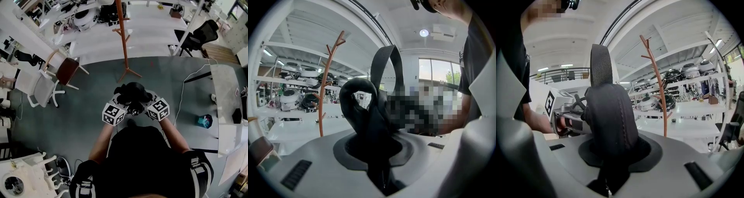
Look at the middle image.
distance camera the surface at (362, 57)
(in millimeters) The surface at (362, 57) has a depth from the camera of 2183 millimeters.
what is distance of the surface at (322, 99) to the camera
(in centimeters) The depth of the surface at (322, 99) is 44.4 centimeters.
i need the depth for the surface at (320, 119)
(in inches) The camera is separated from the surface at (320, 119) by 17.5 inches.
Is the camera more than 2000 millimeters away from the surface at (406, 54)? Yes
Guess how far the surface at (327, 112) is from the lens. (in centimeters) From where the picture was taken, the surface at (327, 112) is about 111.5 centimeters away.
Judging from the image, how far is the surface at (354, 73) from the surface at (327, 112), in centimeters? The vector from the surface at (354, 73) to the surface at (327, 112) has a length of 115.2 centimeters.
